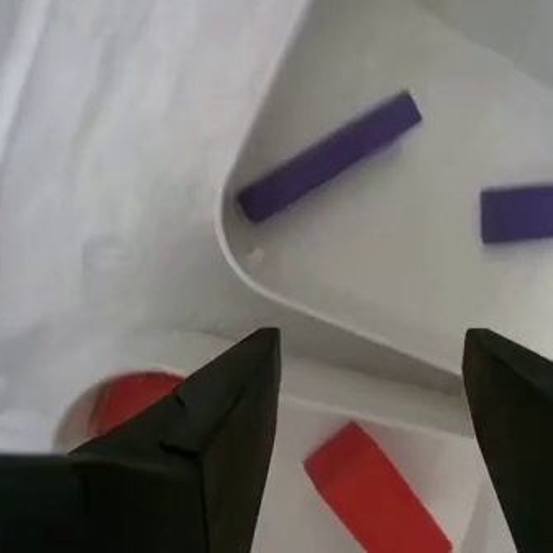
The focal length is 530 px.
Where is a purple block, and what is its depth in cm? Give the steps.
Location: (381, 125)
Endpoints: (244, 210), (414, 105)
Apparent span = sqrt((414 - 244)**2 + (210 - 105)**2) = 200 px
Physical span ~ 7.6 cm
Distance from the camera = focal length * physical span / apparent span = 530 * 7.6 / 200 = 20.1 cm
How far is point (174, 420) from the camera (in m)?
0.068
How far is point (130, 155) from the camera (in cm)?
20.9
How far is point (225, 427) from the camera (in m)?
0.069
